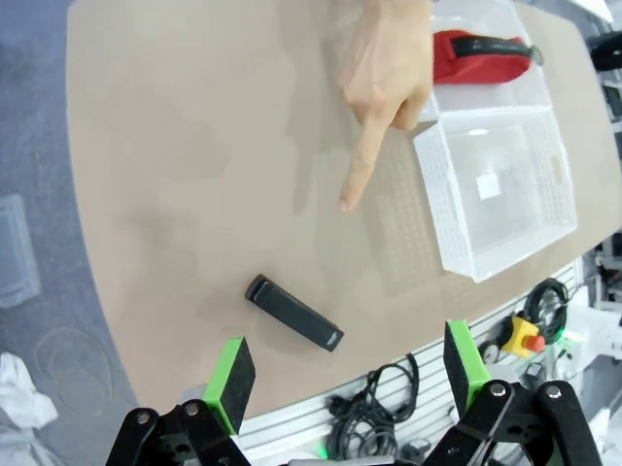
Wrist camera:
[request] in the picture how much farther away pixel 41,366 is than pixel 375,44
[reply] 0.787 m.
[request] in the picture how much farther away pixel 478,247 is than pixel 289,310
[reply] 0.142 m.
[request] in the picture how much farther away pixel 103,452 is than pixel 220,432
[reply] 1.024 m.
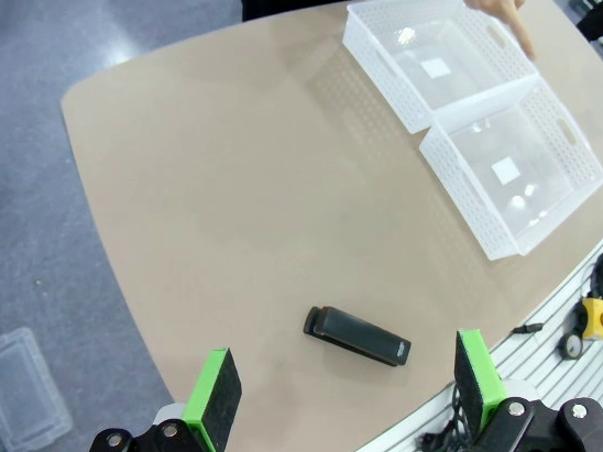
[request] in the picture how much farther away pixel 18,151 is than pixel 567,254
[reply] 0.832 m.
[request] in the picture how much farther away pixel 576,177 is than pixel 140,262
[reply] 0.153 m.
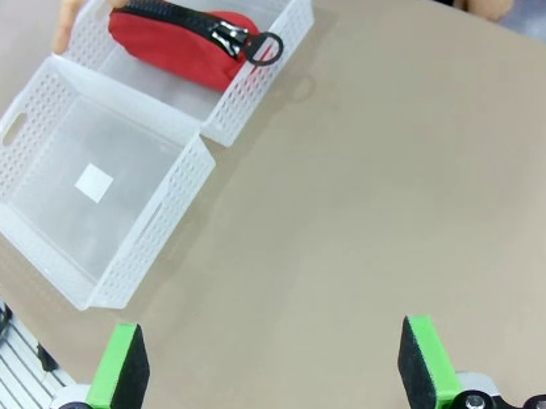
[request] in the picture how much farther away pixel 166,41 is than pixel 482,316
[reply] 0.131 m.
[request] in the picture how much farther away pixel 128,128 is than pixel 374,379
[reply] 0.178 m.
